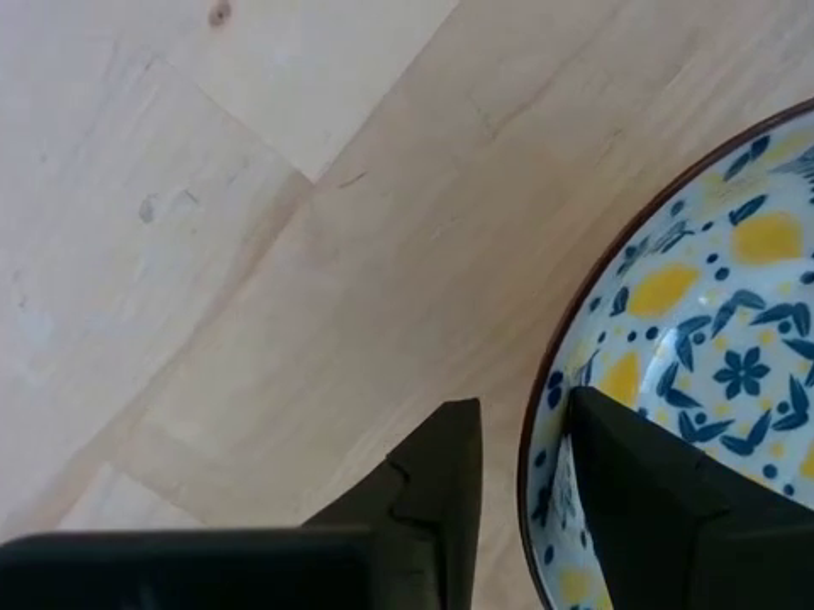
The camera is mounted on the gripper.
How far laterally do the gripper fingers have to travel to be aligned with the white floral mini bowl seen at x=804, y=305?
Right 6.5 cm.
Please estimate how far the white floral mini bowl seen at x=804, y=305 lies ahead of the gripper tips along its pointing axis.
1.9 cm.
